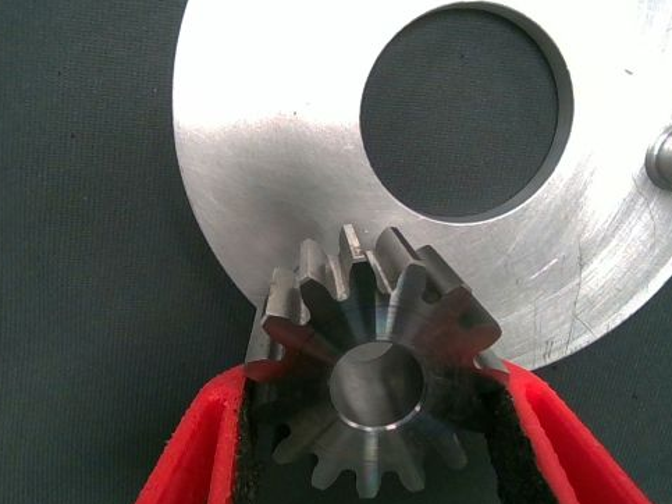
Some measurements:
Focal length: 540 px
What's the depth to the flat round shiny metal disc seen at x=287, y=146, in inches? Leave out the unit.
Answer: 4.7
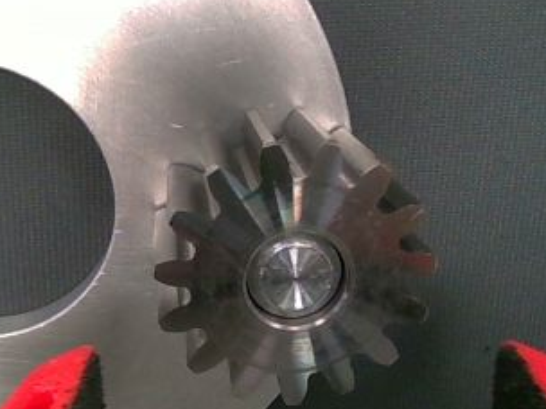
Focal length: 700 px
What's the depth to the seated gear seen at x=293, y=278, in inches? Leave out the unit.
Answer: 3.8
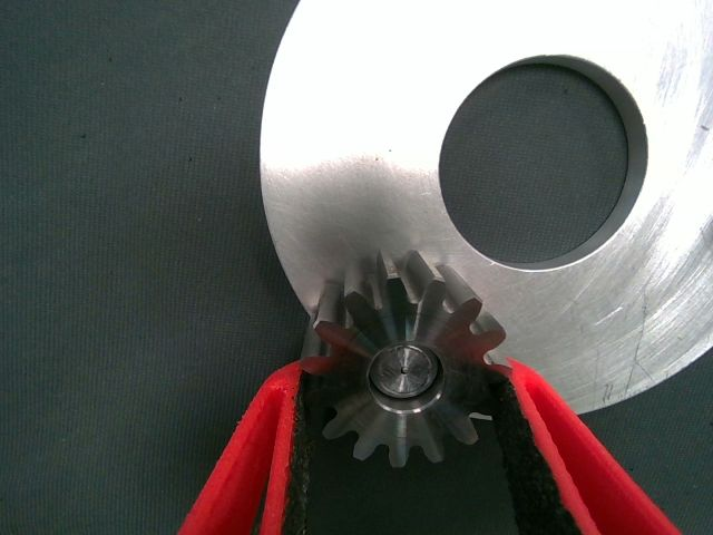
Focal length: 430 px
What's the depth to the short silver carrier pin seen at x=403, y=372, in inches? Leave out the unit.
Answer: 3.4
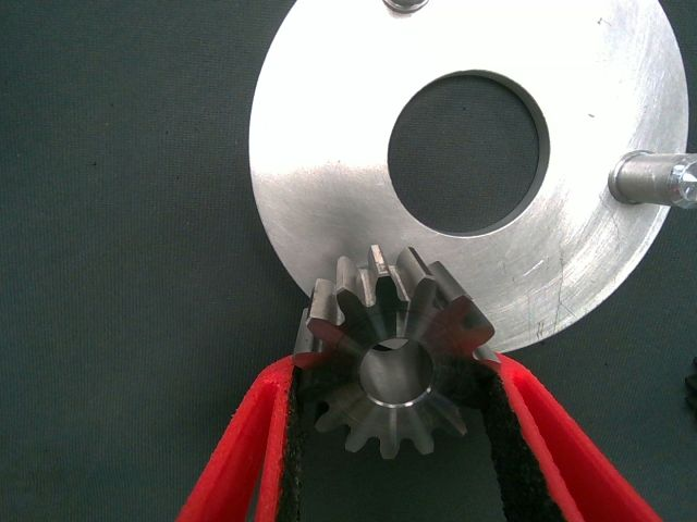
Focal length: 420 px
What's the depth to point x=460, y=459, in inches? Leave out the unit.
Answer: 6.2
